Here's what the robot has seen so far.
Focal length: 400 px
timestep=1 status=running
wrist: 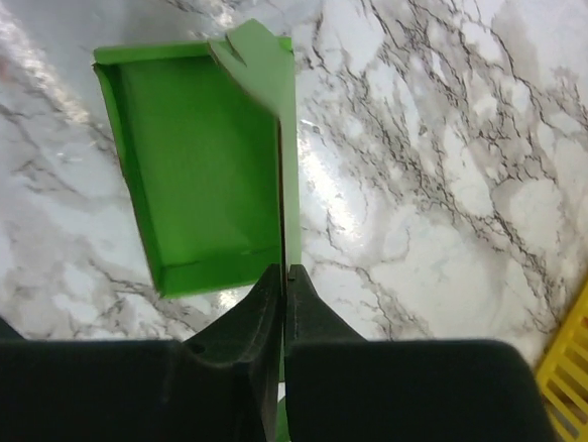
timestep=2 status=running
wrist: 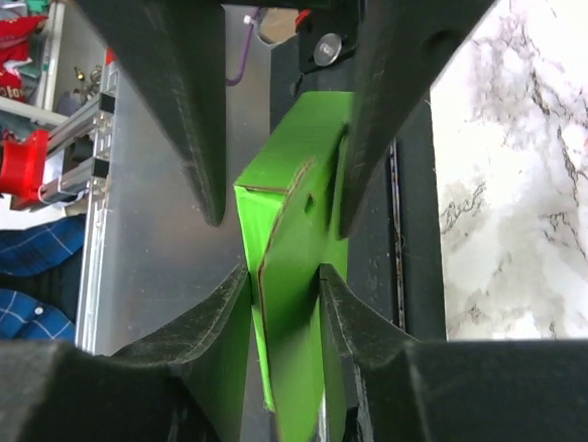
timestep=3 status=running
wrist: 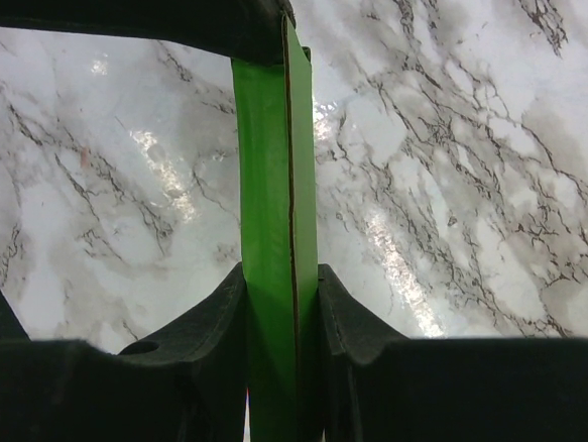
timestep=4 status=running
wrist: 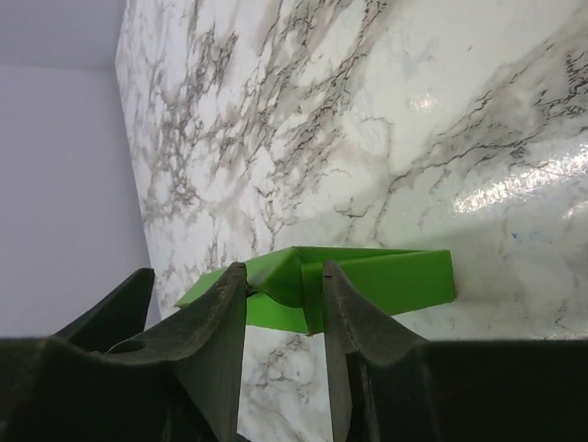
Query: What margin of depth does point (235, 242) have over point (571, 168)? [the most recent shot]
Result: Roughly 268 millimetres farther from the camera.
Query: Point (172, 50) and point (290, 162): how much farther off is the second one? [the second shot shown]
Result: Around 32 millimetres, I think.
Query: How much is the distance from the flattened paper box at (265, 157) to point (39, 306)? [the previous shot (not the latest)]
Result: Around 223 millimetres, point to point.
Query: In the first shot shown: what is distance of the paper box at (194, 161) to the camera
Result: That's 207 millimetres.
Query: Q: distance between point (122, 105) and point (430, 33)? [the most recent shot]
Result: Best guess: 798 millimetres.
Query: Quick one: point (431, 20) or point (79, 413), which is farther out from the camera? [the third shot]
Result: That's point (431, 20).
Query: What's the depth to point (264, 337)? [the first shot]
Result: It's 82 millimetres away.
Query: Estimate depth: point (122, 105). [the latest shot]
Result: About 836 millimetres from the camera.
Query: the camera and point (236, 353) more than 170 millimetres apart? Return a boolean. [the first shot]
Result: false
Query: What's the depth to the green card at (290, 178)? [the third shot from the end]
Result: About 115 millimetres.
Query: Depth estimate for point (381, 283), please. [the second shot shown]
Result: Looks like 293 millimetres.
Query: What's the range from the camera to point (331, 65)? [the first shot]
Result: I'd estimate 224 millimetres.
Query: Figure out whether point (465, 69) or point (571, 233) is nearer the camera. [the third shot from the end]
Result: Point (571, 233), I think.
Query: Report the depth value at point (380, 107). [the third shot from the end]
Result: The camera is 99 millimetres from point (380, 107).
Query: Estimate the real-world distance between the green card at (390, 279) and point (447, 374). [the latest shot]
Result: ~138 millimetres
